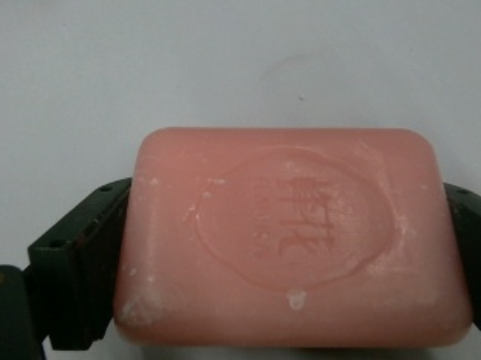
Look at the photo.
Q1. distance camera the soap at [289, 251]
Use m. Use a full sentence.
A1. The estimated depth of the soap at [289, 251] from the camera is 0.072 metres.

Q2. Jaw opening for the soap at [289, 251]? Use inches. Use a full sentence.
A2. The true width of the soap at [289, 251] is 1.9 inches.

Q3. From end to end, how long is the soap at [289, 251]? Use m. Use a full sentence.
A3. End to end, the soap at [289, 251] spans about 0.074 metres.

